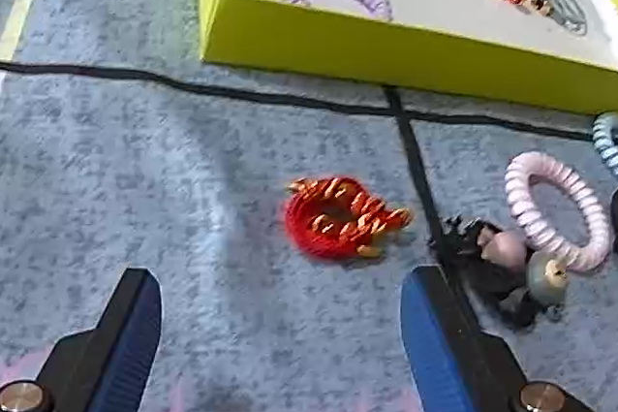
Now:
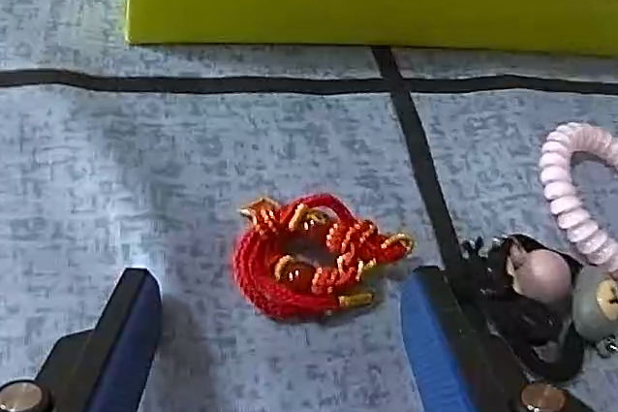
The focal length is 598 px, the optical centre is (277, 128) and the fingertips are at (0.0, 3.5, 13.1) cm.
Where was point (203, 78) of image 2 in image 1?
[259, 92]
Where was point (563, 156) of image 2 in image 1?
[523, 174]
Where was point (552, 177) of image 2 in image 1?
[514, 188]
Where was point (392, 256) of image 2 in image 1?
[396, 224]
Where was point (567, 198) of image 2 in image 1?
[525, 202]
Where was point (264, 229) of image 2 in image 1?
[308, 194]
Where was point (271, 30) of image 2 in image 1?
[310, 63]
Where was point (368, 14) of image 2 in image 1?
[383, 58]
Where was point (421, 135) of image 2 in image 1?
[417, 150]
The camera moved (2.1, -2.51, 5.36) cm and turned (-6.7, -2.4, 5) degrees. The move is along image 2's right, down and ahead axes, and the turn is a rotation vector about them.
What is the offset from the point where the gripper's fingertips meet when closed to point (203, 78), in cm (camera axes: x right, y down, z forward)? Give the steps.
Same point in image 1: (259, 92)
Lens distortion: small
Corrected for the turn = (259, 92) rotated by (6.7, 2.4, -5) degrees = (278, 22)
Parallax in x = 278 - 203 = 75 px
Pixels from centre = 278 - 277 = 1 px
Depth = (focal length × move right - pixels from centre × move ahead) / parallax = (598 × 2.1 - 1 × 5.36) / 75 = (1255.8 - 5.36) / 75 = 1250.44 / 75 = 16.7 cm
Right of the camera = (x - centre x) × depth / focal length = (203 - 277) × 16.7 / 598 = -2.1 cm
Down from the camera = (y - centre y) × depth / focal length = (78 - 128) × 16.7 / 598 = -1.4 cm
From the fingertips = (right, down, depth) - fingertips = (-2.1, -1.4, 16.7) - (0.0, 3.5, 13.1) = (-2.1, -4.9, 3.6) cm
If I closed now, would that point be between the fingertips? no
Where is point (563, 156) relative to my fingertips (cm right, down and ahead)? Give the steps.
Same point in image 1: (523, 174)
Lens distortion: noticeable, but triangulation still works here
Corrected for the turn = (523, 174) rotated by (6.7, 2.4, -5) degrees = (553, 81)
Parallax in y = 81 - 156 = -75 px
Pixels from centre = 81 - 128 = -47 px
Depth = (focal length × move down - pixels from centre × move ahead) / parallax = (598 × (-2.51) - (-47) × 5.36) / (-75) = (-1500.98 - (-251.92)) / (-75) = -1249.06 / (-75) = 16.7 cm
Right of the camera ≈ 8.7 cm
Down from the camera ≈ 0.9 cm
From the fingertips = (right, down, depth) - fingertips = (8.7, 0.9, 16.7) - (0.0, 3.5, 13.1) = (8.7, -2.6, 3.6) cm
If I closed now, would that point be between the fingertips? no
